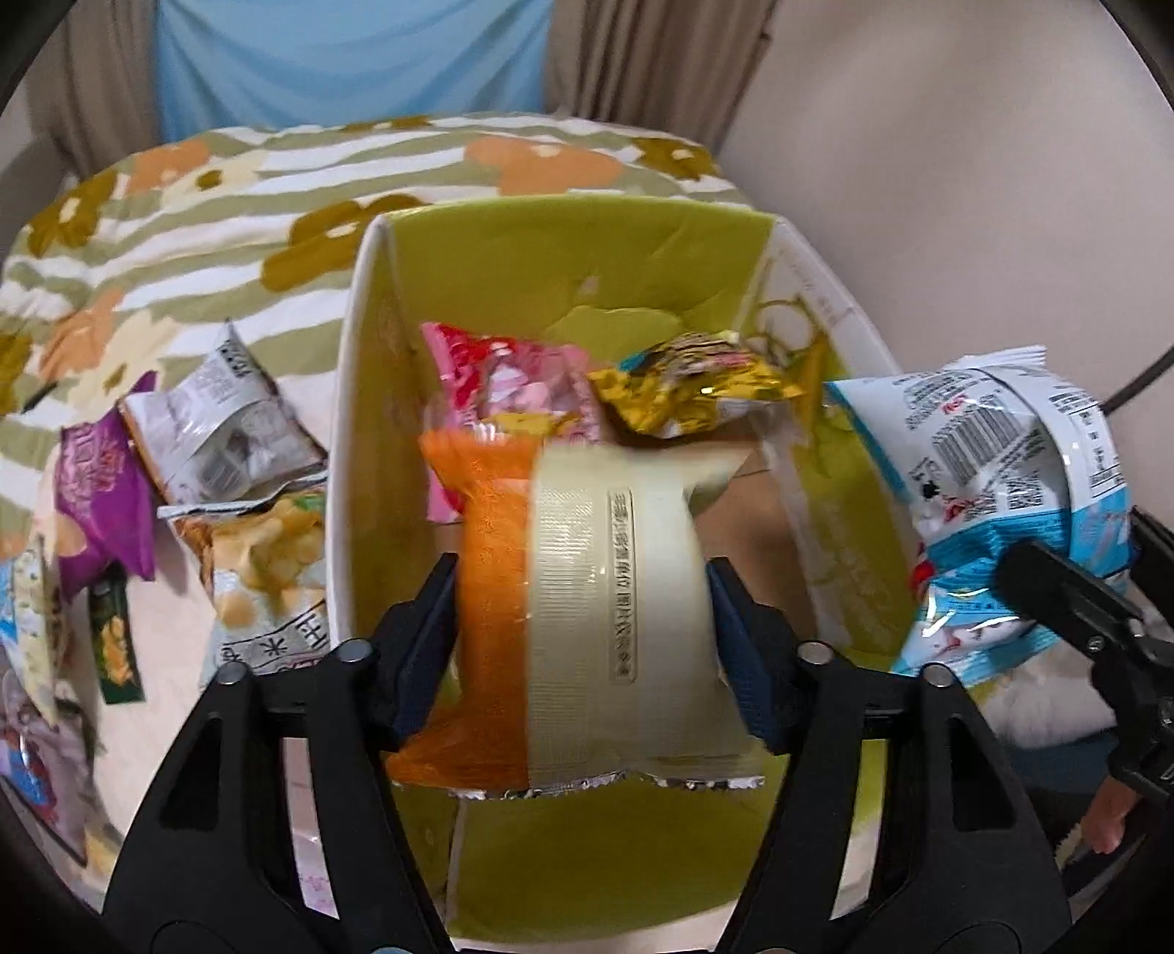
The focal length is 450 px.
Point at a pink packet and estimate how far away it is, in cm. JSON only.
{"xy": [495, 379], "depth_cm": 20.4}
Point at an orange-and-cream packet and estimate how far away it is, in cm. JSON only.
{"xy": [588, 667], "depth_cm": 7.7}
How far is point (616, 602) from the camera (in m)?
0.082
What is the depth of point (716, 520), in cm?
27.5
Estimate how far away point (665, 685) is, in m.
0.078
